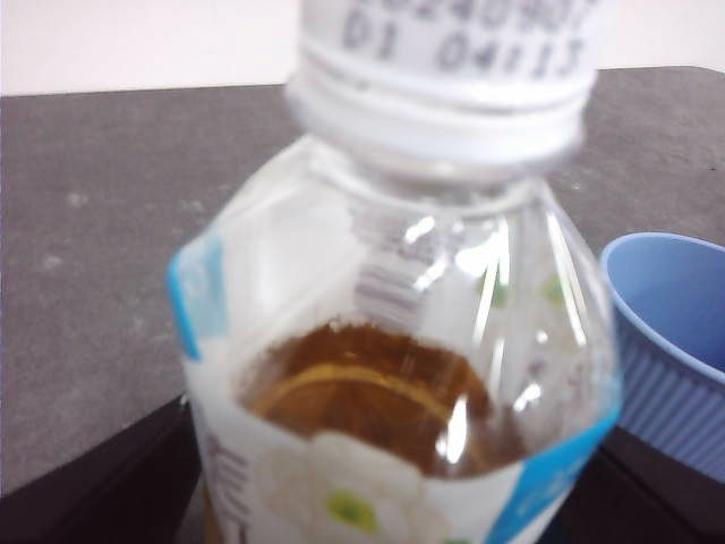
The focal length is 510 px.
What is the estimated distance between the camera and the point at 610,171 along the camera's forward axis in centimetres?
51.1

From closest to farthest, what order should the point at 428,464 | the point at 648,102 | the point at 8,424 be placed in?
the point at 428,464, the point at 8,424, the point at 648,102

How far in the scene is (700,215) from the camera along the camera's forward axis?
460 millimetres

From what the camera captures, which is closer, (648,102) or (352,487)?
(352,487)

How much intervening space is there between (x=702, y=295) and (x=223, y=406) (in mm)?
205

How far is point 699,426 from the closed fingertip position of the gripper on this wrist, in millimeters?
111

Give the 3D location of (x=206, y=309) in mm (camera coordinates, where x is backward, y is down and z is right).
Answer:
(-286, 21, -91)

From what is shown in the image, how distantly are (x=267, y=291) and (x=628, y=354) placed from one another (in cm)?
20.0

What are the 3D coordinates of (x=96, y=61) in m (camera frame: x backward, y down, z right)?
(-0.483, -0.198, -0.256)

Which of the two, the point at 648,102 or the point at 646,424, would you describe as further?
the point at 648,102

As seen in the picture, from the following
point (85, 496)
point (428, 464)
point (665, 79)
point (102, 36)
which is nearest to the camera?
point (85, 496)

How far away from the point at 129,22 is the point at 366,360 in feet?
1.47

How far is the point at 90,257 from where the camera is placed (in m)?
0.32

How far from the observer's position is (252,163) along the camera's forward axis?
441 millimetres

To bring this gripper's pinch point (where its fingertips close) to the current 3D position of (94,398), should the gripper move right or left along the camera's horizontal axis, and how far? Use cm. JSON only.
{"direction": "left", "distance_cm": 13.2}

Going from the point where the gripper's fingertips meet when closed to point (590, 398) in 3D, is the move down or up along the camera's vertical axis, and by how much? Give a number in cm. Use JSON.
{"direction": "down", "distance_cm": 2.4}

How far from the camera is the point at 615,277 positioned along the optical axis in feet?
0.66

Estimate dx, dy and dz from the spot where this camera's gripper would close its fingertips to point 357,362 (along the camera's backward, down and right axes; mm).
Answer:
(-60, 2, -6)

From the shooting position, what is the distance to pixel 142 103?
0.51 m

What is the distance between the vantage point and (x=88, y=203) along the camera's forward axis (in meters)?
0.37

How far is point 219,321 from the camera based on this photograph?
279 mm

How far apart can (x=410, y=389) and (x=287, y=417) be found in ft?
0.15

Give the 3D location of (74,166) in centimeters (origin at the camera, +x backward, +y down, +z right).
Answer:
(-40.3, -8.3, -23.1)

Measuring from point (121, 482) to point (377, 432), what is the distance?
3.44 inches

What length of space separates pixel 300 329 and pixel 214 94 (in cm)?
36.3

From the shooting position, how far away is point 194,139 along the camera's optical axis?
0.46m

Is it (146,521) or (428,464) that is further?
(428,464)
